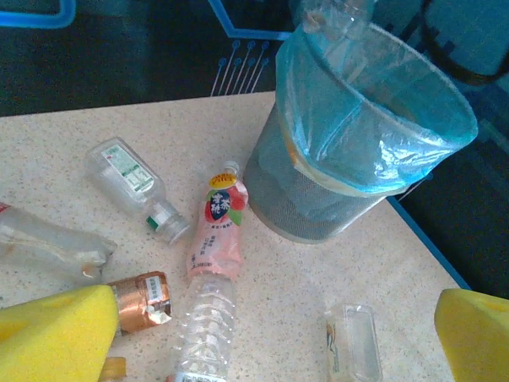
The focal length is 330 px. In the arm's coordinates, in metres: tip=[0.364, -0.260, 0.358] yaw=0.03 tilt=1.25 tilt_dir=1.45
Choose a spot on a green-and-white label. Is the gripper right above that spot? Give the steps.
Green-and-white label: pixel (138, 178)
Where the gripper would land: below the image
Offset right in the image: about -0.073 m
Offset up in the image: about 0.260 m
Image right, in the arm's axes = (cos(yaw), sin(yaw)) = (cos(0.03), sin(0.03)) = (1.000, 0.030)
Image up, in the arm's axes = (-sin(yaw), cos(yaw)) = (-0.030, 1.000)
Move = offset right * image right + offset up * image up = -0.073 * (1.000, 0.030) + 0.260 * (-0.030, 1.000) = (-0.081, 0.258) m
Goal = tip + move = (0.364, -0.260) + (-0.081, 0.258) = (0.283, -0.002) m
Distance to move = sqrt((-0.081)^2 + 0.258^2) = 0.270 m
Lined up (within 0.02 m)? 0.270 >= 0.02, so no
